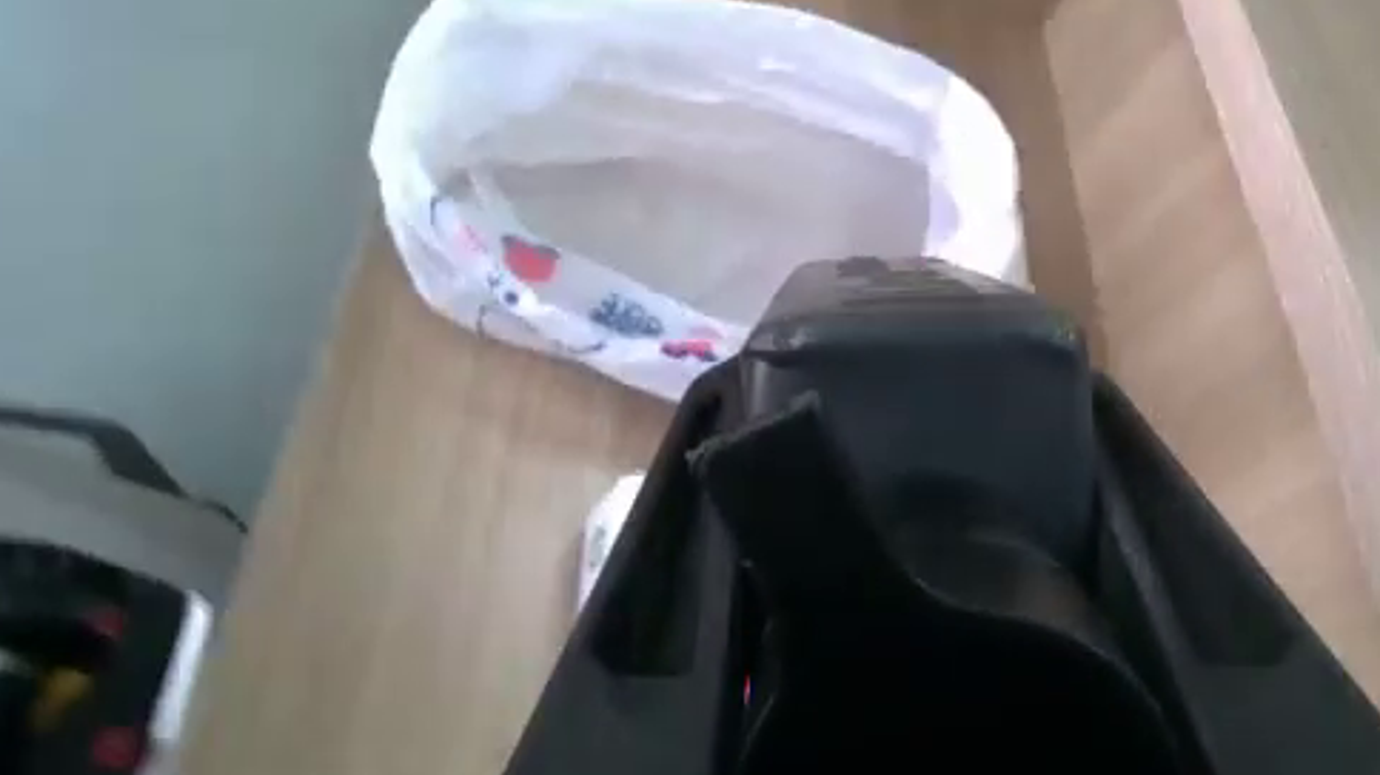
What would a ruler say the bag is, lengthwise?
315 mm.
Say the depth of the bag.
545 mm.
